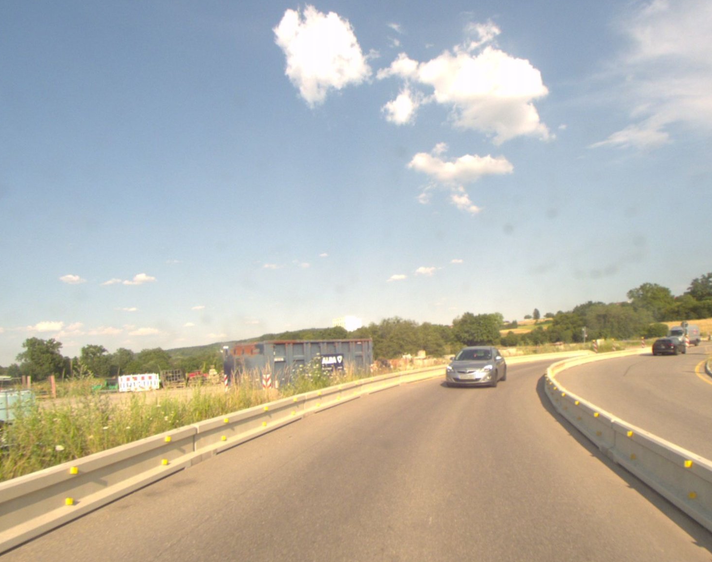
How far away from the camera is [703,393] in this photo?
11833 millimetres

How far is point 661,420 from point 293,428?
7607mm

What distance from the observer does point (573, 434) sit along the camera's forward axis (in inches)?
282

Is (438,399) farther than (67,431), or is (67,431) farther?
(438,399)

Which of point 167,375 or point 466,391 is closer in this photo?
point 466,391

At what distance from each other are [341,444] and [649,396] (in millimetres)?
9879

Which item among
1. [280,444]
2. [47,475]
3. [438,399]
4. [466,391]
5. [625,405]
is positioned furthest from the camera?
[466,391]

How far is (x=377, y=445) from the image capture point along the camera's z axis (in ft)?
23.4

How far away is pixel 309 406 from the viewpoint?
10.1 metres

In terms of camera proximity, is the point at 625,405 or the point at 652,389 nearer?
the point at 625,405

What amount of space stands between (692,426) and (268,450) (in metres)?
7.81

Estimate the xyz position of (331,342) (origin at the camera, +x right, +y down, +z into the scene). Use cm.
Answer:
(-95, 271, 1924)

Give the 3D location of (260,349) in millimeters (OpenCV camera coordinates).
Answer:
(-3413, 2568, 16733)

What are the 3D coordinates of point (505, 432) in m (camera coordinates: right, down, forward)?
(2.77, 2.79, 7.64)

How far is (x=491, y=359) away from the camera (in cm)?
1727

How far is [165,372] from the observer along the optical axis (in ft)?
104

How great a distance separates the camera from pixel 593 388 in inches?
554

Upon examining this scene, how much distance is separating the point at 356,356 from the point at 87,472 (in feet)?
53.6

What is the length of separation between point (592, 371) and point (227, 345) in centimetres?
1752

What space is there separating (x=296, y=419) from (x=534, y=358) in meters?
28.8

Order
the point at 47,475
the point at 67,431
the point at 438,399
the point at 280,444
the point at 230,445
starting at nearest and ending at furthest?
the point at 47,475
the point at 67,431
the point at 230,445
the point at 280,444
the point at 438,399

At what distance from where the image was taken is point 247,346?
1721 centimetres

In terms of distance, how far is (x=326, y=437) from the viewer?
795 centimetres
